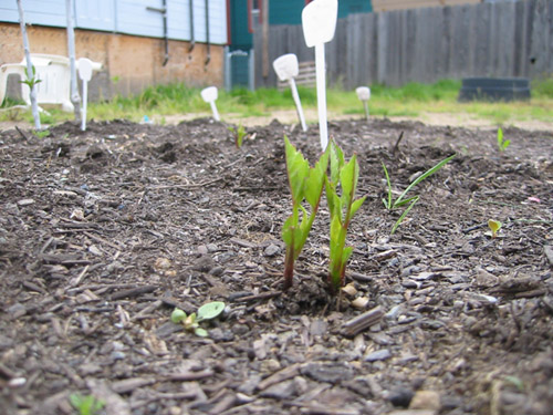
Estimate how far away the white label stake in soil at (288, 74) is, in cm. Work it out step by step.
Endpoints: (286, 54), (303, 131)
Real size: about 15.0 cm
Apparent size = sqrt((303 - 286)^2 + (131 - 54)^2) = 79 px
Focal length: about 590 px
Distance from the camera = focal length * real size / apparent size = 590 * 15.0 / 79 = 112.0 cm
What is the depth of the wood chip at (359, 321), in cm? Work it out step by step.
Endpoints: (340, 333), (384, 310)
Real size: about 3.7 cm
Apparent size = sqrt((384 - 340)^2 + (333 - 310)^2) = 50 px
Distance from the camera = focal length * real size / apparent size = 590 * 3.7 / 50 = 43.7 cm
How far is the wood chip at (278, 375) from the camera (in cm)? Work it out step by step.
Endpoints: (257, 386), (299, 368)
Real size: about 3.1 cm
Apparent size = sqrt((299 - 257)^2 + (386 - 368)^2) = 46 px
Distance from the camera = focal length * real size / apparent size = 590 * 3.1 / 46 = 39.8 cm
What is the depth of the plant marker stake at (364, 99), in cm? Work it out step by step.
Endpoints: (357, 87), (368, 118)
Real size: about 7.6 cm
Apparent size = sqrt((368 - 357)^2 + (118 - 87)^2) = 33 px
Distance from the camera = focal length * real size / apparent size = 590 * 7.6 / 33 = 135.9 cm
